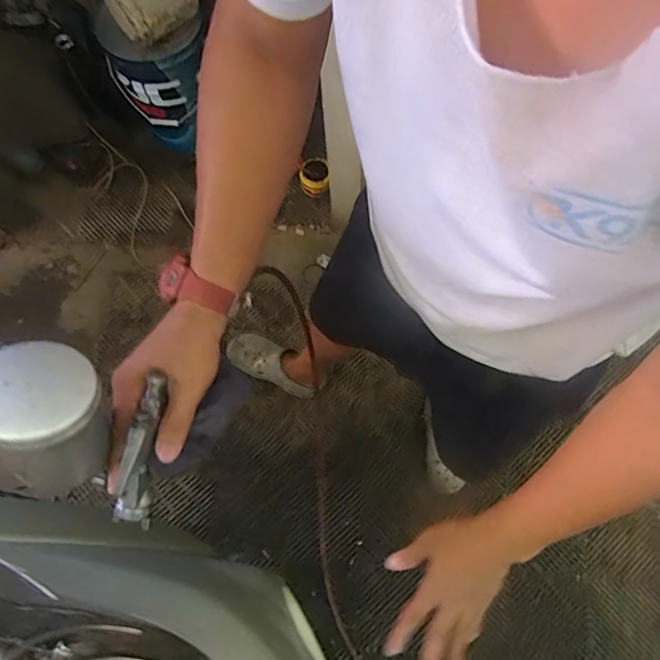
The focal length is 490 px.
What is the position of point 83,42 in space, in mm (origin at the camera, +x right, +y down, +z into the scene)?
(-755, -877, 1657)

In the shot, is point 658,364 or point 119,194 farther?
point 119,194

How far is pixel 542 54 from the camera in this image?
22.0 cm

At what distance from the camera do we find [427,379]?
1449mm

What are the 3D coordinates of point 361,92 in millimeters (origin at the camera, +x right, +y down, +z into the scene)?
(21, -153, 333)

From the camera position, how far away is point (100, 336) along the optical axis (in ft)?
5.599

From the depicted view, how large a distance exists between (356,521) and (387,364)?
45.9 centimetres

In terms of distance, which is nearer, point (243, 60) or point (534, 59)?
point (534, 59)

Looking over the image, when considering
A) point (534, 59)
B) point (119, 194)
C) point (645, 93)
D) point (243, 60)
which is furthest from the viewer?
point (119, 194)

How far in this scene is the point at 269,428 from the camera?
1362 millimetres

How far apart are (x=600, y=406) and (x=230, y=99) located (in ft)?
1.265

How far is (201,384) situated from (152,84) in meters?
1.315

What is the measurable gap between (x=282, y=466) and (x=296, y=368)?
279 millimetres

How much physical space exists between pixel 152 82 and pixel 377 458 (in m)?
1.241

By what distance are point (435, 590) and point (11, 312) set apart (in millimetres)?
1707

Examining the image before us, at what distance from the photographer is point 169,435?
0.429 metres

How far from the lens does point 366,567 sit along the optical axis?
124.2 cm

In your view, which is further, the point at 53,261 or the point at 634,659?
the point at 53,261

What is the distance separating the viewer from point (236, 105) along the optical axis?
0.401m

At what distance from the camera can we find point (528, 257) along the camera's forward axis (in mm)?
307

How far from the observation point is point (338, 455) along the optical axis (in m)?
1.391

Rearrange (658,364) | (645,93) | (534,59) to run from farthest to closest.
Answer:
1. (658,364)
2. (534,59)
3. (645,93)

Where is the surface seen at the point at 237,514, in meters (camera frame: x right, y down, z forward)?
(-0.246, 0.500, 1.297)
